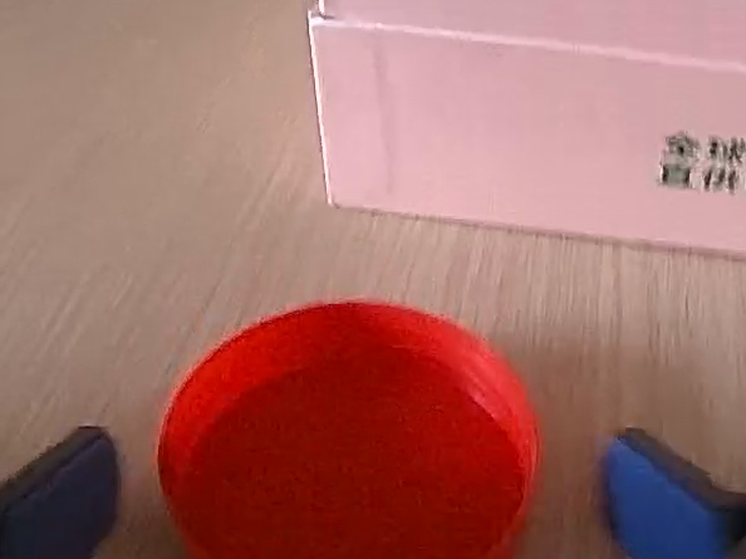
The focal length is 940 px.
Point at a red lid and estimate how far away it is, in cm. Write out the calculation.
Location: (347, 460)
Opposite edges: (160, 449), (531, 490)
Apparent size = √((531 − 160)² + (490 − 449)²) = 373 px
True size ≈ 5.8 cm
Distance from the camera = focal length × true size / apparent size = 940 × 5.8 / 373 = 14.6 cm
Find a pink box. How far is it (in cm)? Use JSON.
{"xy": [494, 87], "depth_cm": 18.7}
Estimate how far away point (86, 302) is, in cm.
19.9
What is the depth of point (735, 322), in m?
0.185
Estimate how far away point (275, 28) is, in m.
0.289
